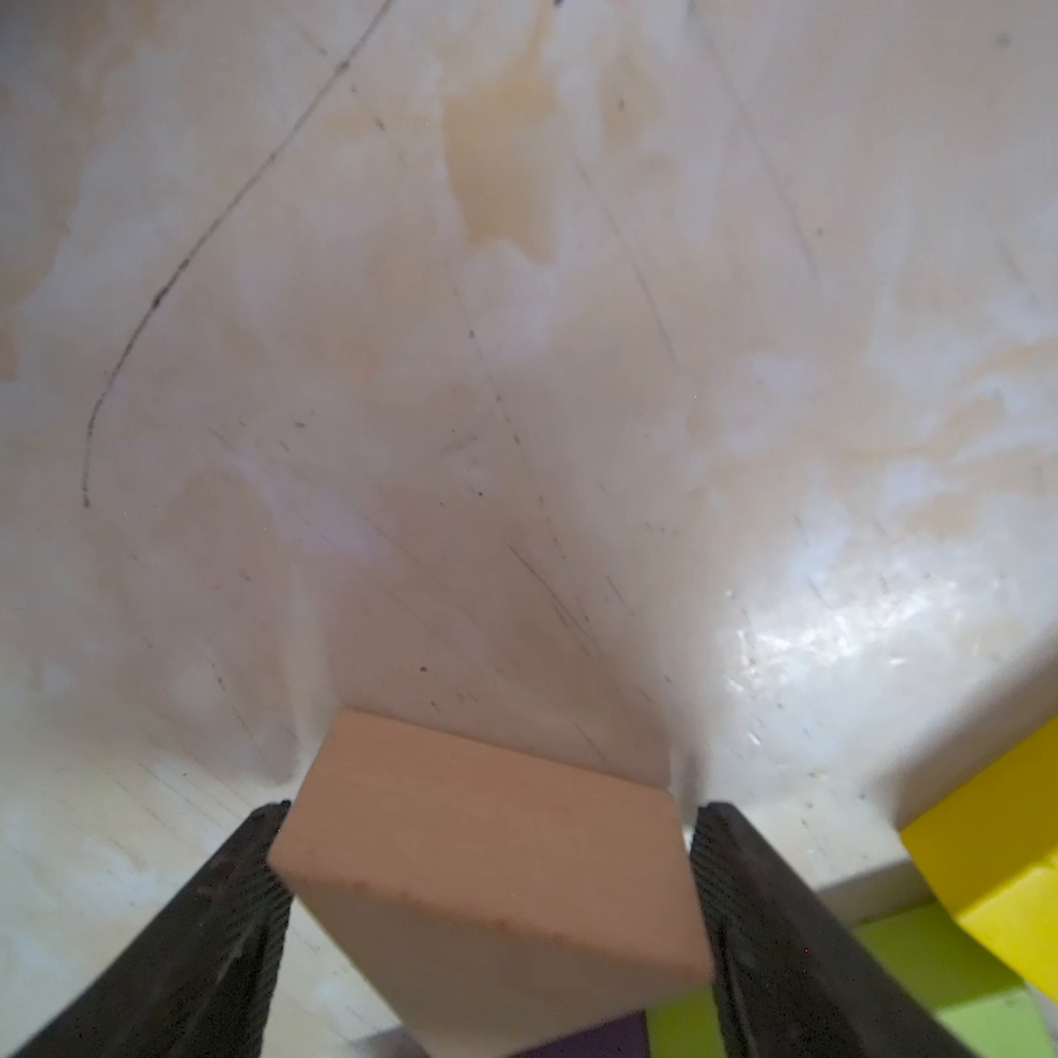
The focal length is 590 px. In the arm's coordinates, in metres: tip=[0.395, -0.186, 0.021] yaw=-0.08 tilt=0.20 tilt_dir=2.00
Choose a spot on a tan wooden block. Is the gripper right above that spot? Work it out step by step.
Tan wooden block: pixel (484, 870)
Going straight down, the gripper lands at: (483, 842)
Offset right in the picture ≈ 0.001 m
Offset up in the picture ≈ 0.009 m, ignoring height (the point only appears below the landing spot because of the viewpoint)
Picture right, in the arm's axes = (cos(yaw), sin(yaw)) = (cos(-0.08), sin(-0.08)) = (0.997, -0.080)
Picture up, in the arm's axes = (-sin(yaw), cos(yaw)) = (0.080, 0.997)
Move = offset right * picture right + offset up * picture up = 0.001 * (0.997, -0.080) + 0.009 * (0.080, 0.997) = (0.002, 0.009) m
Target = tip + move = (0.395, -0.186) + (0.002, 0.009) = (0.397, -0.177) m
Length of the move = sqrt(0.002^2 + 0.009^2) = 0.009 m
Lined up (within 0.02 m)? 0.009 < 0.02, so yes
